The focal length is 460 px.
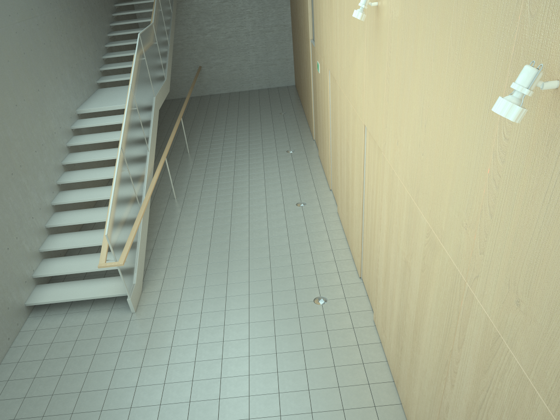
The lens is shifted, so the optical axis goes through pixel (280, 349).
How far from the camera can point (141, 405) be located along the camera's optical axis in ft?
16.6

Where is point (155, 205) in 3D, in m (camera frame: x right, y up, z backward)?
(-2.43, 2.80, -9.07)

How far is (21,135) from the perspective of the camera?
6863 mm

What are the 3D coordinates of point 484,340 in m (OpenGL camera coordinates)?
(1.13, 0.05, -2.56)

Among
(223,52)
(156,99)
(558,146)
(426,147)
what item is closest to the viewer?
(558,146)

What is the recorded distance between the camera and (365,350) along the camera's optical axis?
5.39 meters

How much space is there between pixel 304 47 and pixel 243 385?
9586mm

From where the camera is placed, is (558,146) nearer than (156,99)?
Yes

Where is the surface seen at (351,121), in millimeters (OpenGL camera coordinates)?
(911, 2879, -5883)

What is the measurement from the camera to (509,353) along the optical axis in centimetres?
228

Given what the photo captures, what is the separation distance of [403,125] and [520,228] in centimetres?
202

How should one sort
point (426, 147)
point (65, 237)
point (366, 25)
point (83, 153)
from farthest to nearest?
point (83, 153) → point (65, 237) → point (366, 25) → point (426, 147)

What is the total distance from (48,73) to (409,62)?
7.22 metres

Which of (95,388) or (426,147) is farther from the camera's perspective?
(95,388)

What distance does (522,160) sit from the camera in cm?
199

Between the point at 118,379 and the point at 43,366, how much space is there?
1.08 m

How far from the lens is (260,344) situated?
5642 mm

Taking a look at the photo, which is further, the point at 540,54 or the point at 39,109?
the point at 39,109

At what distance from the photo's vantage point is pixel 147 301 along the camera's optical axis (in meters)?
6.57

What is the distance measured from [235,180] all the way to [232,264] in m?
3.37

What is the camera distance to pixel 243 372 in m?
5.30

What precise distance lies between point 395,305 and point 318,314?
157 cm

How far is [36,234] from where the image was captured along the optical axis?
7003 mm
